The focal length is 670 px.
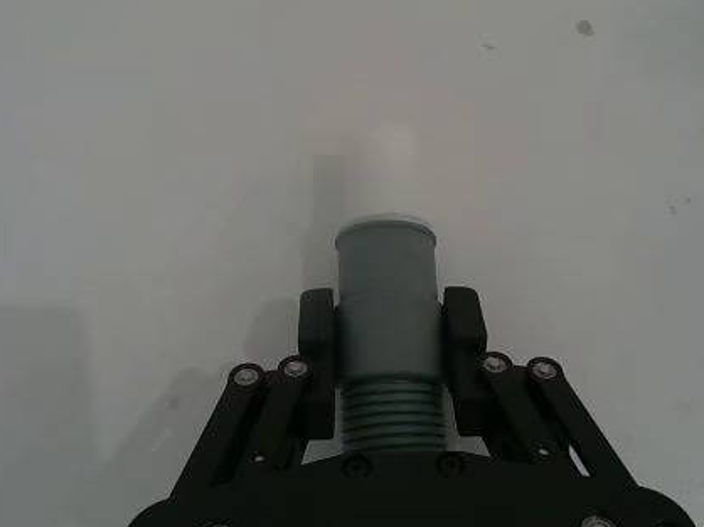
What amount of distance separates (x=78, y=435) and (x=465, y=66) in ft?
0.489

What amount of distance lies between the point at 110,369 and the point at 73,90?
0.091 m

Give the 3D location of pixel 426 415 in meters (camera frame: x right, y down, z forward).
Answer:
(0.016, 0.033, 0.146)

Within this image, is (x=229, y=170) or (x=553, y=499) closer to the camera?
(x=553, y=499)

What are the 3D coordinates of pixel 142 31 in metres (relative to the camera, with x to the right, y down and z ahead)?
(-0.068, -0.076, 0.214)

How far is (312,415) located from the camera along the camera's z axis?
0.465 feet

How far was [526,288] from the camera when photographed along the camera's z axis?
0.171 metres

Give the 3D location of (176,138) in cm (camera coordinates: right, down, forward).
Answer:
(-5.3, -3.7, 19.8)

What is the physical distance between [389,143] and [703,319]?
3.76 inches

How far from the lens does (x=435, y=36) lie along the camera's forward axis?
0.204 meters

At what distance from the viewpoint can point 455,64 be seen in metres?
0.199

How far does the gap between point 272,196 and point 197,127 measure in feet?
0.109

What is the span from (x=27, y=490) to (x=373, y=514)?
0.345ft

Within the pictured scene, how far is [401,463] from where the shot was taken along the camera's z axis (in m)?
0.109

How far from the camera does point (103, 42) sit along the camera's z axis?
0.213 metres

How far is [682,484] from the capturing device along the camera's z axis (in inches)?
5.97

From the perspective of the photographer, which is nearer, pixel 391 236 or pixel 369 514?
pixel 369 514

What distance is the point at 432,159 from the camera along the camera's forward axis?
18.8 centimetres

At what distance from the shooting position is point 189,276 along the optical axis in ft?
0.599

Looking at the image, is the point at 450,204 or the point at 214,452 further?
the point at 450,204
